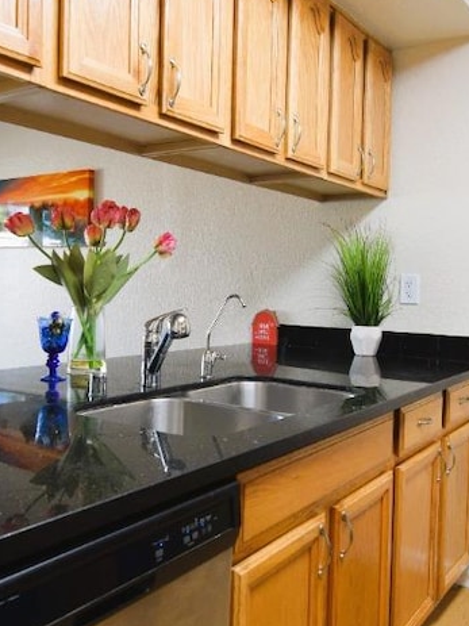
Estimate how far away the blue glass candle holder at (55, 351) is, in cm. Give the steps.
Opposite edges: (54, 311), (54, 393)
Real span: about 22.2 cm
Apparent span = 393 - 311 = 82 px
Focal length: about 660 px
Distance = focal length * real span / apparent span = 660 * 22.2 / 82 = 178.7 cm
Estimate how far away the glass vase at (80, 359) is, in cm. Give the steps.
Opposite edges: (89, 317), (89, 396)
Real span: about 22.1 cm
Apparent span = 396 - 317 = 79 px
Distance = focal length * real span / apparent span = 660 * 22.1 / 79 = 184.6 cm
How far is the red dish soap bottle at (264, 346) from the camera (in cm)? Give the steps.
Opposite edges: (264, 309), (264, 375)
Real span: about 29.5 cm
Apparent span = 375 - 309 = 66 px
Distance = focal length * real span / apparent span = 660 * 29.5 / 66 = 295.0 cm
